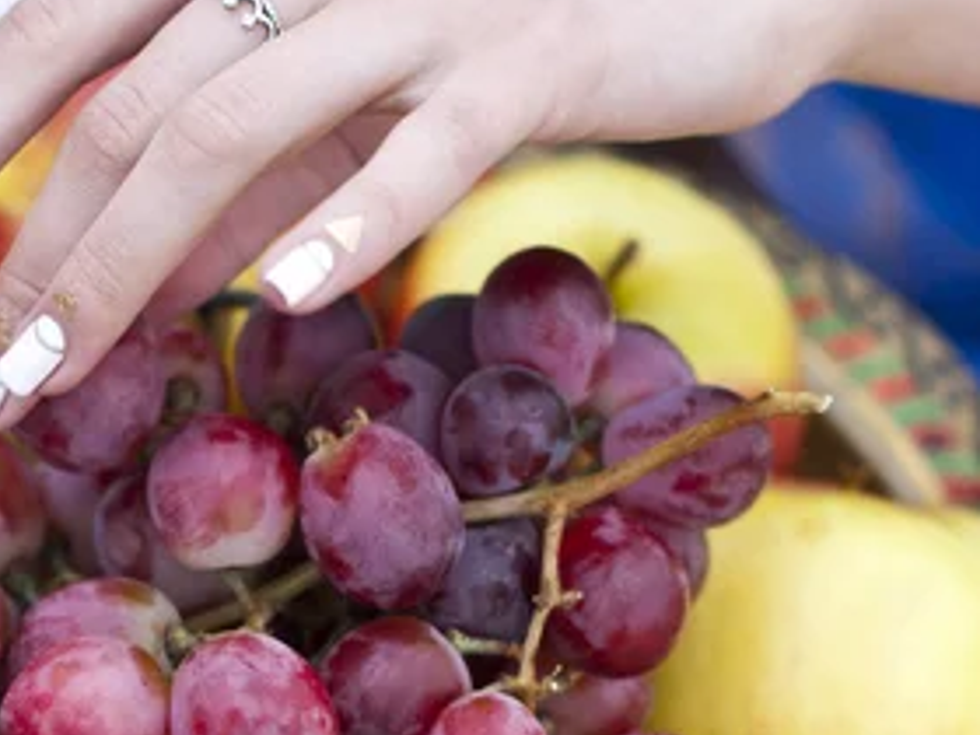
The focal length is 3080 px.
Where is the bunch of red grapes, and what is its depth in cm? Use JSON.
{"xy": [211, 680], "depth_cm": 44.8}
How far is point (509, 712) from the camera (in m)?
0.449
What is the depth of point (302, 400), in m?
0.495
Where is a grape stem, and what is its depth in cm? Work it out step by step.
Pixel: (537, 505)
Edges: (194, 631), (831, 400)
Apparent size = √((831 - 194)² + (631 - 400)²) = 678 px
Actual size ≈ 10.2 cm
Depth = focal length · actual size / apparent size = 3080 · 10.2 / 678 = 46.3 cm
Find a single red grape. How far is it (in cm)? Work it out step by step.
Pixel: (379, 519)
Edges: (348, 439), (418, 603)
Apparent size = √((418 - 348)² + (603 - 439)²) = 178 px
Actual size ≈ 2.6 cm
Depth = focal length · actual size / apparent size = 3080 · 2.6 / 178 = 45.0 cm
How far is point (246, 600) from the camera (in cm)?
47.2
